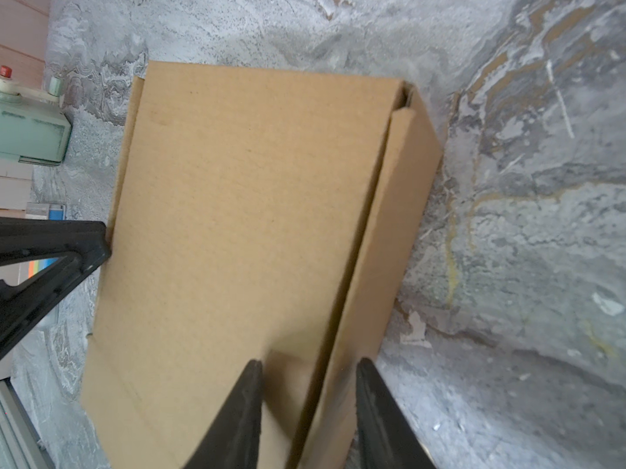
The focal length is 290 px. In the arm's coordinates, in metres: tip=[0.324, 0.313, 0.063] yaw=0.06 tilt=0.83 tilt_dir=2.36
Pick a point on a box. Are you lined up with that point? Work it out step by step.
Box: at (277, 170)
Going straight down, the gripper lands at: (304, 375)
Error right in the image: about -0.006 m
Error up in the image: about 0.062 m
Image right, in the arm's axes = (cos(yaw), sin(yaw)) = (cos(0.06), sin(0.06)) = (0.998, 0.060)
Image up, in the arm's axes = (-sin(yaw), cos(yaw)) = (-0.060, 0.998)
Move = error right * image right + error up * image up = -0.006 * (0.998, 0.060) + 0.062 * (-0.060, 0.998) = (-0.010, 0.062) m
Goal = tip + move = (0.324, 0.313) + (-0.010, 0.062) = (0.314, 0.375) m
Distance to move = sqrt((-0.010)^2 + 0.062^2) = 0.063 m
Lined up (within 0.02 m)? 0.063 >= 0.02, so no
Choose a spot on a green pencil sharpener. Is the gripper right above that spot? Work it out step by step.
Green pencil sharpener: at (10, 122)
Going straight down, the gripper lands at: (304, 375)
Error right in the image: about -0.381 m
Error up in the image: about 0.163 m
Image right, in the arm's axes = (cos(yaw), sin(yaw)) = (cos(0.06), sin(0.06)) = (0.998, 0.060)
Image up, in the arm's axes = (-sin(yaw), cos(yaw)) = (-0.060, 0.998)
Move = error right * image right + error up * image up = -0.381 * (0.998, 0.060) + 0.163 * (-0.060, 0.998) = (-0.390, 0.140) m
Goal = tip + move = (0.324, 0.313) + (-0.390, 0.140) = (-0.066, 0.453) m
Distance to move = sqrt((-0.390)^2 + 0.140^2) = 0.414 m
Lined up (within 0.02 m)? 0.414 >= 0.02, so no
